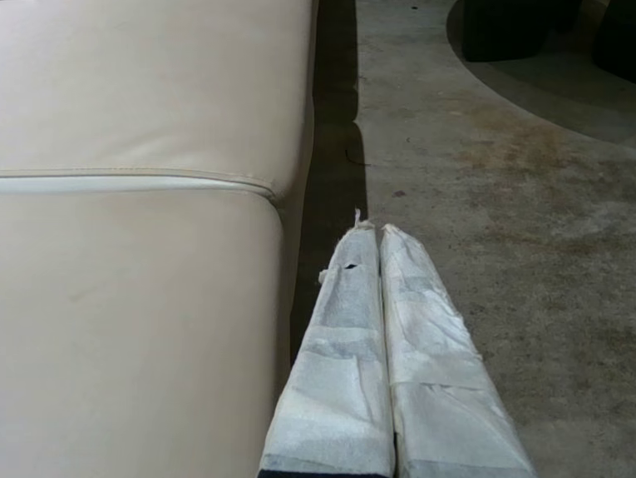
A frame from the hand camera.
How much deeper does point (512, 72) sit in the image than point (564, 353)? 62 centimetres
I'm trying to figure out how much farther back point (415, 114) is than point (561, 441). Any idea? 58 centimetres
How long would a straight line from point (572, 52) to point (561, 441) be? 122 centimetres
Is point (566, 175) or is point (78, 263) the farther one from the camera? point (566, 175)
